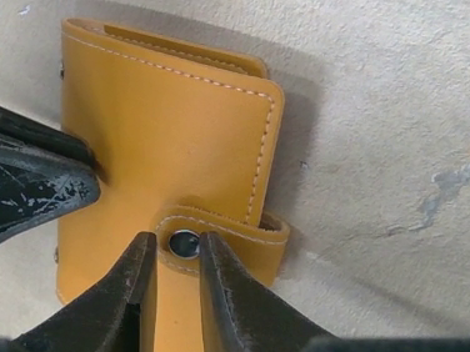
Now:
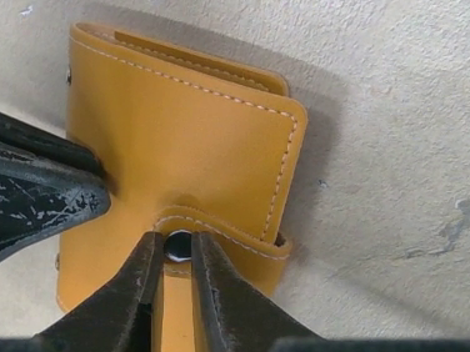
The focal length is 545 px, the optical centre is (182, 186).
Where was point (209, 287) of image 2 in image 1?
on the gripper
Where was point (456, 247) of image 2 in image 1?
[435, 222]
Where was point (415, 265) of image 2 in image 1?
[396, 242]
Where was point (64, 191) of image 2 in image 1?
[53, 178]
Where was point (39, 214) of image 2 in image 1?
[29, 201]
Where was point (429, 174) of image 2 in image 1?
[404, 149]
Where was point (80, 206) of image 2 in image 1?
[70, 194]
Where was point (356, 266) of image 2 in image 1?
[340, 246]
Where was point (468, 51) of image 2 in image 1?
[435, 24]
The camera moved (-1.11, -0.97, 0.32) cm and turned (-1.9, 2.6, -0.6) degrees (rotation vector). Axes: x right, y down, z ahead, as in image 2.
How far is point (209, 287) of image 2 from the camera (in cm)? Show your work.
Match in image 1: it moves with the camera, so can't triangulate
Depth by eye ≈ 10.1 cm
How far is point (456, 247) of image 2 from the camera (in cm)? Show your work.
Match in image 1: (435, 222)
Lens distortion: small
Corrected for the turn = (435, 222) rotated by (1.9, -2.6, 0.6) degrees = (405, 206)
Parallax in x = 405 - 456 = -51 px
Pixels from centre = 405 - 182 = 223 px
Depth = (focal length × move right - pixels from centre × move ahead) / parallax = (545 × (-1.11) - 223 × 0.32) / (-51) = (-604.95 - 71.36) / (-51) = -676.31 / (-51) = 13.3 cm
